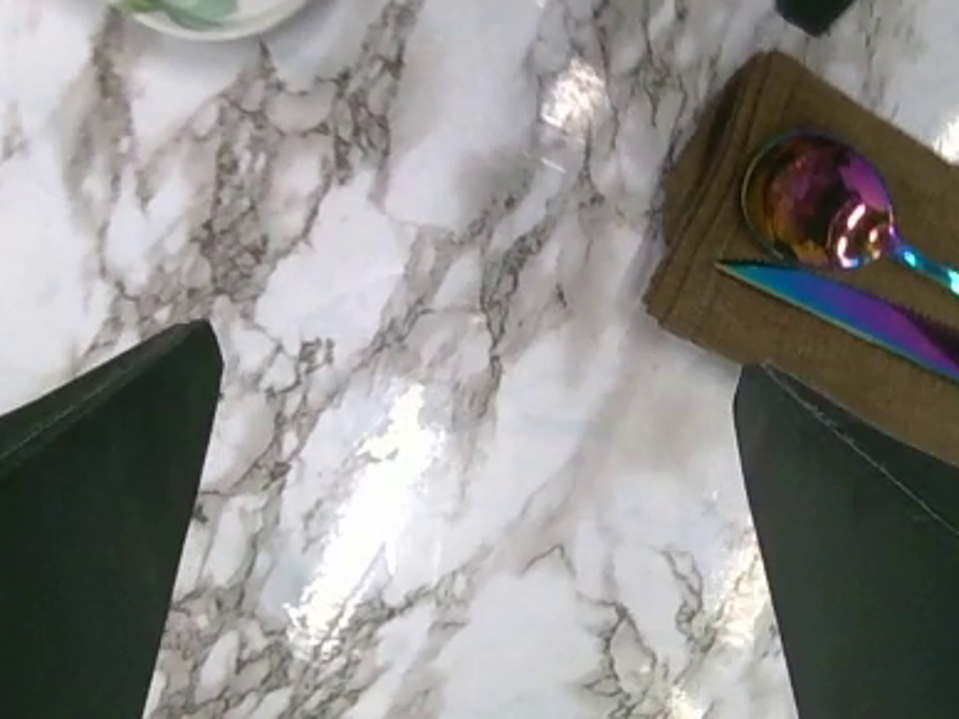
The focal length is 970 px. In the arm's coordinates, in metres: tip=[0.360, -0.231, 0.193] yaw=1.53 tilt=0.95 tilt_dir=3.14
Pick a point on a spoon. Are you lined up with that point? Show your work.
Spoon: at (819, 203)
Going straight down, the gripper lands at: (512, 359)
Offset right in the image ≈ 0.095 m
Offset up in the image ≈ 0.048 m
Image right, in the arm's axes = (cos(yaw), sin(yaw)) = (cos(1.53), sin(1.53)) = (0.041, 0.999)
Image up, in the arm's axes = (-sin(yaw), cos(yaw)) = (-0.999, 0.041)
Move = offset right × image right + offset up × image up = 0.095 × (0.041, 0.999) + 0.048 × (-0.999, 0.041) = (-0.044, 0.097) m
Goal = tip + move = (0.360, -0.231) + (-0.044, 0.097) = (0.316, -0.134) m
Distance to move = √((-0.044)² + 0.097²) = 0.107 m
Lined up (within 0.02 m)? 0.107 ≥ 0.02, so no
